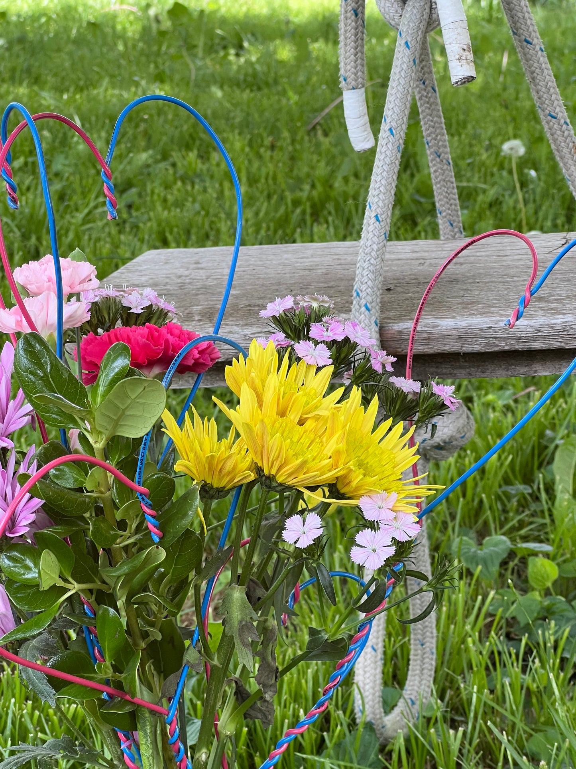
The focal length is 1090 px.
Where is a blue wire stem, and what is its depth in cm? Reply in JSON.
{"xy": [238, 214], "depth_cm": 50.3}
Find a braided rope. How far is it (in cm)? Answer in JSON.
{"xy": [438, 147], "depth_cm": 74.3}
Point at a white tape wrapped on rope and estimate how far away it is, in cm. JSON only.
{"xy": [358, 120], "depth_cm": 64.5}
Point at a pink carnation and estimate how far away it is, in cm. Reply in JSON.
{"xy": [148, 349], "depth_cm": 45.1}
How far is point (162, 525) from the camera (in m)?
0.43
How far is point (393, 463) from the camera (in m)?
0.43
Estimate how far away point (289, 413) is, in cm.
42.4
